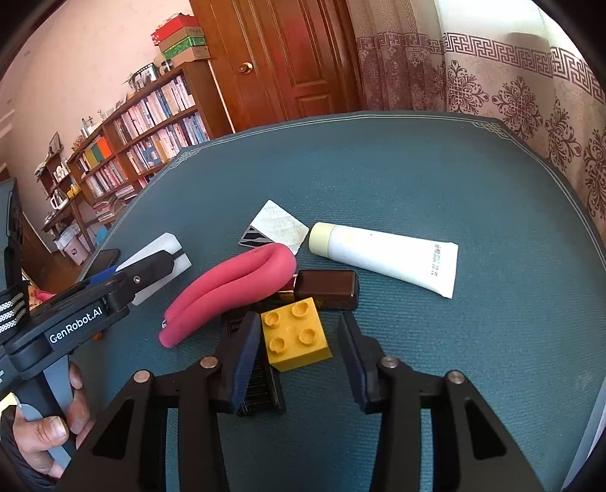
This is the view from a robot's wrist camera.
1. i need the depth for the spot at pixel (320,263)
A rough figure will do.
16 centimetres.
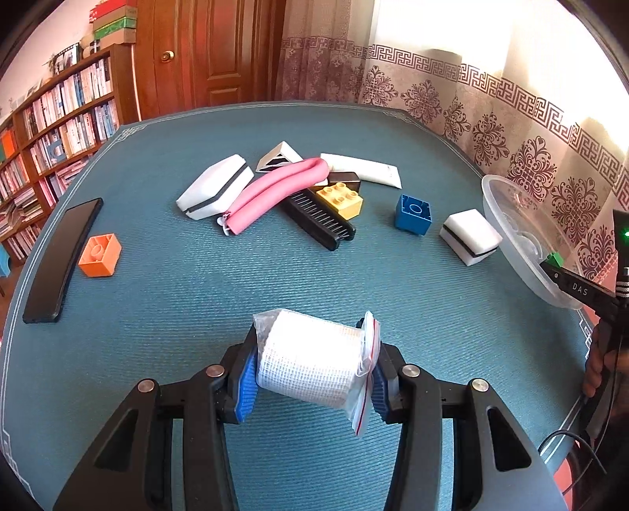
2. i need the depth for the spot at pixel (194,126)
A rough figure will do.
36 centimetres.
